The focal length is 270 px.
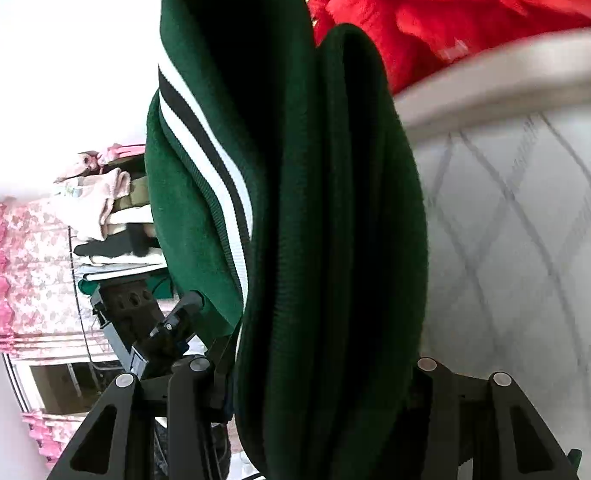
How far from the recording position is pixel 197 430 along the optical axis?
5.2 centimetres

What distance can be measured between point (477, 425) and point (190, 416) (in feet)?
0.277

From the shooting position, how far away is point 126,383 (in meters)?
0.067

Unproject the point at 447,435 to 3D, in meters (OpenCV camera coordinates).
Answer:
(0.038, 0.050, 0.044)

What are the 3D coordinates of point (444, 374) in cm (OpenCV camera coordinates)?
(4.9, 4.5, 6.9)

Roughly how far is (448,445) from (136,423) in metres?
0.088

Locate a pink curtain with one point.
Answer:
[17, 266]

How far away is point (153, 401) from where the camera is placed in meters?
0.065

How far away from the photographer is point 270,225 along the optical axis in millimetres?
61

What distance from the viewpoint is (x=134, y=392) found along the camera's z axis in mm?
64

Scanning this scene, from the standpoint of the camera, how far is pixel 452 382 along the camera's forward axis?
0.064 metres

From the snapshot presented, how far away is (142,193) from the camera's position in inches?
54.52

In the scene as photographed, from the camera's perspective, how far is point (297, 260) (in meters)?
0.057
